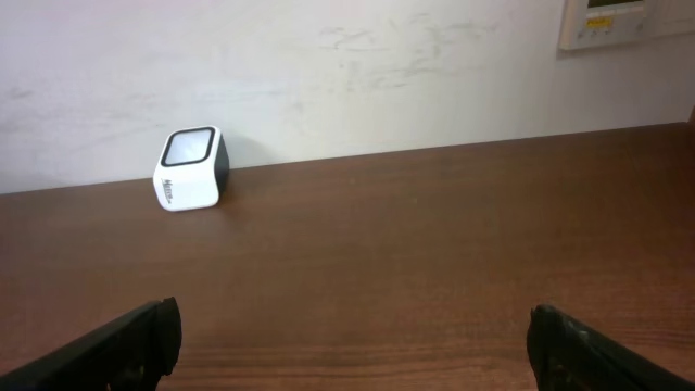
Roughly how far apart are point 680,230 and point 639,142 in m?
0.255

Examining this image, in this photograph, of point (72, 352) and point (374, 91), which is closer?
point (72, 352)

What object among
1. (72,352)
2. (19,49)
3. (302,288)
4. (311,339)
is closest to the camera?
(72,352)

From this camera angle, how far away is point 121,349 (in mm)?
73

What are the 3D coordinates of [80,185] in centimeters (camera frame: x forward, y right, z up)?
(66.8, -50.4, 1.7)

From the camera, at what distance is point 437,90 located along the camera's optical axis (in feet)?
1.892

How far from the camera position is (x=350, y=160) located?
2.031 feet

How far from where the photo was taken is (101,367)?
67mm

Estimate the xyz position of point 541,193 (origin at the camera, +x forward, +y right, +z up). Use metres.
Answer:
(0.457, 0.257, 0.000)

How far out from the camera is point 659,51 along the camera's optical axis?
1.790 feet

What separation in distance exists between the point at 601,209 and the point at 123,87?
2.345 ft

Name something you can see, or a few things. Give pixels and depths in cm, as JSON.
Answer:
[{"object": "white wall panel", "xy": [614, 23], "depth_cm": 51.7}]

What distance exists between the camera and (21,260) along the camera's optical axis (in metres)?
0.461

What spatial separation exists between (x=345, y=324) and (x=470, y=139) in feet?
1.430

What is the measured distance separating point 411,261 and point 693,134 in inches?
21.62

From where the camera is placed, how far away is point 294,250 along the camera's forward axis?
411mm

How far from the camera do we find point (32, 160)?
642 mm

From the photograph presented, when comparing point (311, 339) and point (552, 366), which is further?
point (311, 339)
